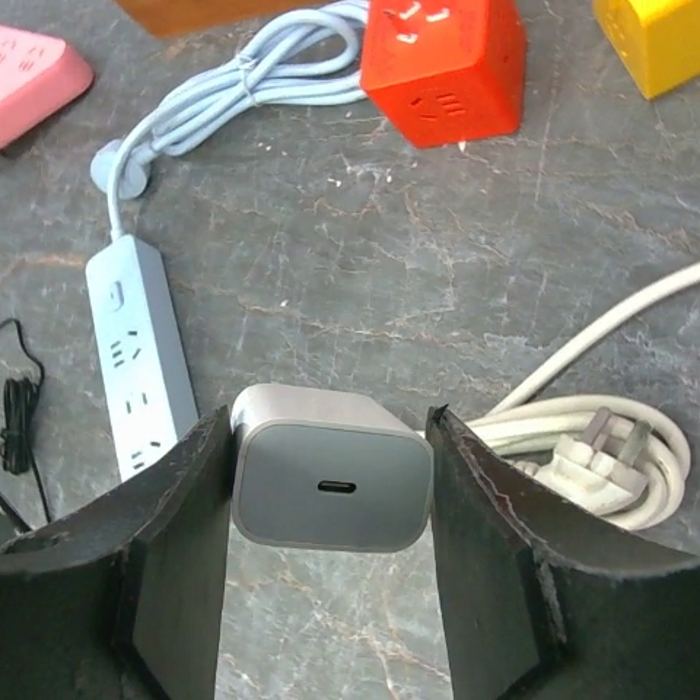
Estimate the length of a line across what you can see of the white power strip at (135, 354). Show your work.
Physical size ≈ 4.9 cm
Edges: (101, 361), (181, 347)
Size in pixels = √((181 − 101)² + (361 − 347)²) = 81 px
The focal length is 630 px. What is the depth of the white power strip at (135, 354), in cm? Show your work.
Depth = focal length × physical size ÷ size in pixels = 630 × 4.9 ÷ 81 = 38.1 cm
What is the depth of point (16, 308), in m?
0.471
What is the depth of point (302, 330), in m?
0.347
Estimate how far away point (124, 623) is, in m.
0.066
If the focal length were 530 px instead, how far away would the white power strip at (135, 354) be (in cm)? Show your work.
Depth = focal length × physical size ÷ size in pixels = 530 × 4.9 ÷ 81 = 32.1 cm
